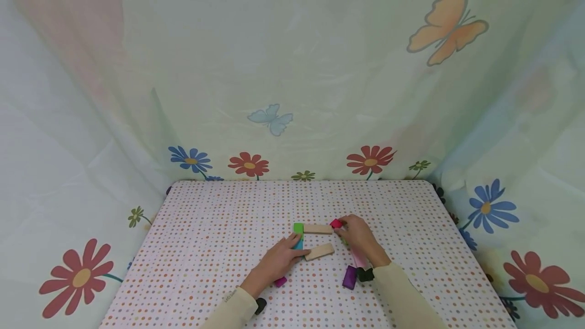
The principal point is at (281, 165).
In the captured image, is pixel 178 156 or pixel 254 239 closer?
pixel 254 239

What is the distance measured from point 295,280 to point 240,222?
0.27 metres

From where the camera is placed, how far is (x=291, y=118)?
608 mm

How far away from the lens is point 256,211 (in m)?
0.78

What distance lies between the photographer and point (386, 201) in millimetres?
771

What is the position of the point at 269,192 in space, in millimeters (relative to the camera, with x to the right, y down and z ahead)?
(-45, 115, 840)

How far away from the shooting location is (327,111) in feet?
1.95

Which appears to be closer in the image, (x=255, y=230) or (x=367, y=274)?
(x=367, y=274)

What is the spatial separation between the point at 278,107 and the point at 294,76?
99 millimetres

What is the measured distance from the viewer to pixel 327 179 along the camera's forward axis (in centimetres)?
86.0

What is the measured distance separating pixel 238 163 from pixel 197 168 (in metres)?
0.17

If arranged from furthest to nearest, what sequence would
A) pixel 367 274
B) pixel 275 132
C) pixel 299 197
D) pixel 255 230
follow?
pixel 299 197 → pixel 255 230 → pixel 275 132 → pixel 367 274

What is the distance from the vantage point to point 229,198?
0.83m

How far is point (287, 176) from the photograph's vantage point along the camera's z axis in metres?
0.84

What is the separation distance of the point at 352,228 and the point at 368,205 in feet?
0.64

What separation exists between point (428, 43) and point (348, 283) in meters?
0.66

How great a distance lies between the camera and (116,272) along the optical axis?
613 mm

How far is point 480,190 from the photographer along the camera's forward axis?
0.64 m

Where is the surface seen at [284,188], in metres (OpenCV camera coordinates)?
(0.015, 0.101, 0.845)

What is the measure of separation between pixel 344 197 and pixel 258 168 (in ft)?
1.10

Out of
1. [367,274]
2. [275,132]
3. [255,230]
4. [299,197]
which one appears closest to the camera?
[367,274]

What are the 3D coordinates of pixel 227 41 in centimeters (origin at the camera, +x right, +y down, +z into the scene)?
(-10.8, -27.7, 43.7)

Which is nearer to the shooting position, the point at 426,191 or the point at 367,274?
the point at 367,274
